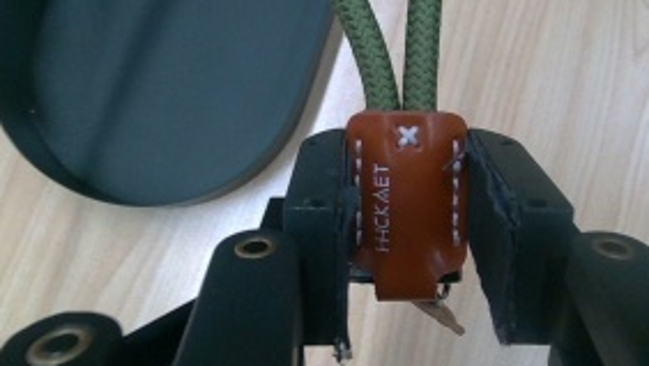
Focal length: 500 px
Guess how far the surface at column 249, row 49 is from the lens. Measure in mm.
272
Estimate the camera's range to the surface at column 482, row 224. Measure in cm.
8.8
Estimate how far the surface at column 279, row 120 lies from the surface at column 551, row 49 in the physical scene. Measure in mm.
153
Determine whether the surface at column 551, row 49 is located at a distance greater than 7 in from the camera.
yes
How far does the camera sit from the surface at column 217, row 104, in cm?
27.1
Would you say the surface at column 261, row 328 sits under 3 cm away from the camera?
no
